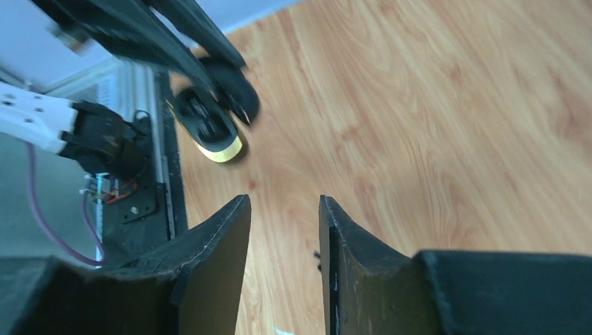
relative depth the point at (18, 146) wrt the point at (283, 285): 251 mm.
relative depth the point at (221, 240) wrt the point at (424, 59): -402 mm.
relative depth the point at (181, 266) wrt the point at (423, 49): -438 mm.
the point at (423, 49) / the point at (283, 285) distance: 422 mm.
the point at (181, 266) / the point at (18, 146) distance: 831 mm.
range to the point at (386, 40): 534 mm.
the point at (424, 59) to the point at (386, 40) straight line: 75 mm.
